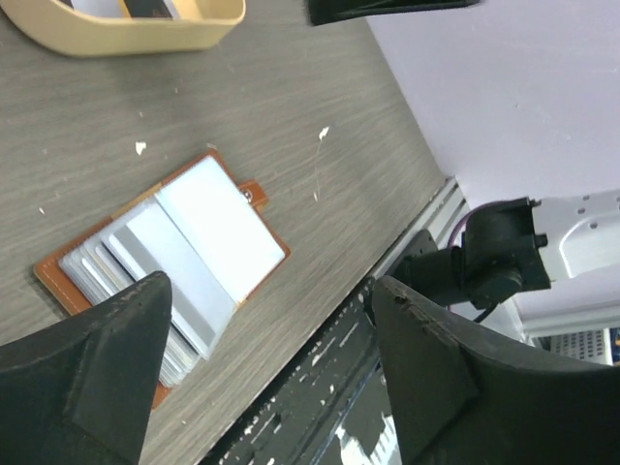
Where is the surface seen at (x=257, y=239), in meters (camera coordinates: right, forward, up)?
(-0.041, 0.316, -0.006)

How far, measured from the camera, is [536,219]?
0.39 m

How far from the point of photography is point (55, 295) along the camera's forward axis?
0.21 m

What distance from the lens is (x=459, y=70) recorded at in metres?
0.66

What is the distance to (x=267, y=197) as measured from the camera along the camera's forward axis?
36.0 cm

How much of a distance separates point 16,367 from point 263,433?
252 mm

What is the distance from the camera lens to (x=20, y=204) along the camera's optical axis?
0.21 meters

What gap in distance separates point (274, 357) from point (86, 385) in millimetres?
242

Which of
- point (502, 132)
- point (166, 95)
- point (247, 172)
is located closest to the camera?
point (166, 95)

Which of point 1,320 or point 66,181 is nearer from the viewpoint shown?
point 1,320

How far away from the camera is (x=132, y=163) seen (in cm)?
27.1

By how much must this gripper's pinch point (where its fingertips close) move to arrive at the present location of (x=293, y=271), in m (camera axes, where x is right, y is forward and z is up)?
(-0.001, 0.210, -0.015)

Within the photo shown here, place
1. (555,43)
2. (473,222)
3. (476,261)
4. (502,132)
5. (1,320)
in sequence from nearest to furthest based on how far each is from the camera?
(1,320) < (476,261) < (473,222) < (555,43) < (502,132)

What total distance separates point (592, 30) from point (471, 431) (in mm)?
669

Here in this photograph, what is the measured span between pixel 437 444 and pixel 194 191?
23.2 cm

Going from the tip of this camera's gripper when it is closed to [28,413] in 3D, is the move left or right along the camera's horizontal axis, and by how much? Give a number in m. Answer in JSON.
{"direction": "left", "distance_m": 0.029}

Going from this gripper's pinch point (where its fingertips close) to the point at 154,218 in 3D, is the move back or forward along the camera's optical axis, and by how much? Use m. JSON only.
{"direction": "forward", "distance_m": 0.103}

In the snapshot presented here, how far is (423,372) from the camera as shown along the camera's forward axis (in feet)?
0.33

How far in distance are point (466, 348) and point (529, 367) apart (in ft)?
0.06

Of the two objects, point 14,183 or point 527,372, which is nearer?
point 527,372

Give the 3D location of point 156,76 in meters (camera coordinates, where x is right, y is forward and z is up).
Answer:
(-0.117, 0.309, 0.119)

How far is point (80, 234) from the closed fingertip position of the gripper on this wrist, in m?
0.14

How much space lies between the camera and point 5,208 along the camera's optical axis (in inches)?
8.07

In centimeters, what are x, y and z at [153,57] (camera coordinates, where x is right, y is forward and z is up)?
(-12.1, 31.3, 13.4)

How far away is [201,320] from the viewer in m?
0.25

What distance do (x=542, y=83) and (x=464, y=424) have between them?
0.67 m

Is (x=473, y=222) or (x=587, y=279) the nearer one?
(x=473, y=222)
